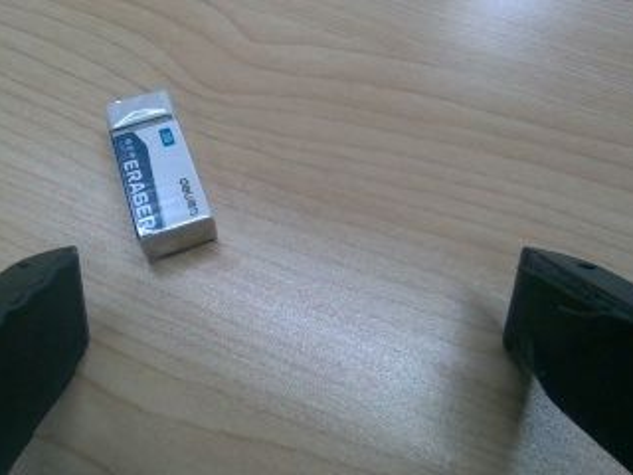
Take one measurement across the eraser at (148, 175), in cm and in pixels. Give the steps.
Real span ~ 1.7 cm
Opposite edges: (124, 184), (193, 161)
Apparent span = sqrt((193 - 124)**2 + (184 - 161)**2) = 73 px
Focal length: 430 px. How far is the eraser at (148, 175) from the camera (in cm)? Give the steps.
Distance = focal length * real span / apparent span = 430 * 1.7 / 73 = 10.0 cm
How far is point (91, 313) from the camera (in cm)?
10.0
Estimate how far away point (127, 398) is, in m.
0.092
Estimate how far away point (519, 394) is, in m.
0.092
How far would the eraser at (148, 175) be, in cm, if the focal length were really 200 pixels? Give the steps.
Distance = focal length * real span / apparent span = 200 * 1.7 / 73 = 4.7 cm
